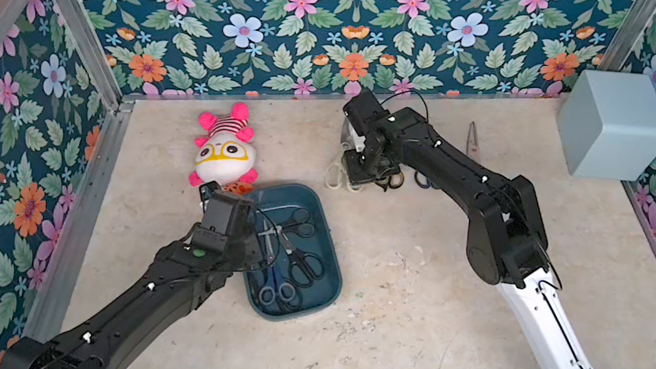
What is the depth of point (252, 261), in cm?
80.6
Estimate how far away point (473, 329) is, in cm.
87.8
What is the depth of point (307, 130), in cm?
117.2
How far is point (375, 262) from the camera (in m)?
0.961
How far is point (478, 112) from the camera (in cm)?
122.1
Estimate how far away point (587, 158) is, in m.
1.020
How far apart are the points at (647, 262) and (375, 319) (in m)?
0.537
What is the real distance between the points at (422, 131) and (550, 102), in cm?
61.7
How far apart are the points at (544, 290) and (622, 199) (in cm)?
51.9
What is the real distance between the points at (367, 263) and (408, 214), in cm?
14.2
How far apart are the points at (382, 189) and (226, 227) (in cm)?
44.8
